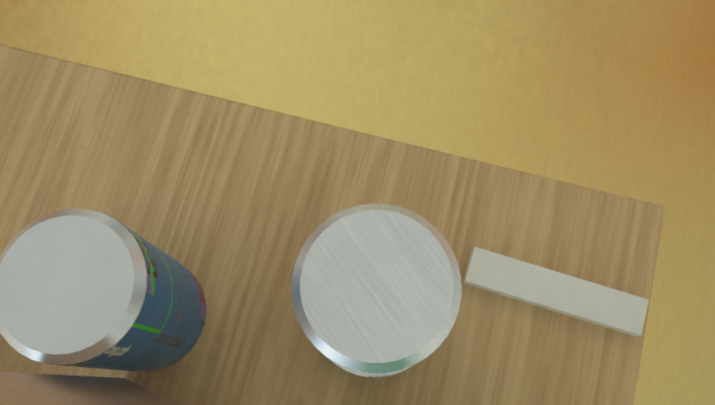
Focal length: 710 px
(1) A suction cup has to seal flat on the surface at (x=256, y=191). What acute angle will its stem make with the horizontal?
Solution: ~90 deg.
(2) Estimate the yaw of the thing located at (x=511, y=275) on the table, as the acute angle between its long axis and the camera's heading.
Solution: ~69 deg.
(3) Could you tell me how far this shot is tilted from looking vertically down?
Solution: ~15 deg.
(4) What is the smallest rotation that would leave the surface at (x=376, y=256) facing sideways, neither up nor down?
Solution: ~90 deg.
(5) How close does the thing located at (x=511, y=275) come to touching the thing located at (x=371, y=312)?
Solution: ~18 millimeters.
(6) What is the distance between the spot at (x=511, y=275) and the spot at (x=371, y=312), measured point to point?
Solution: ~133 millimeters.
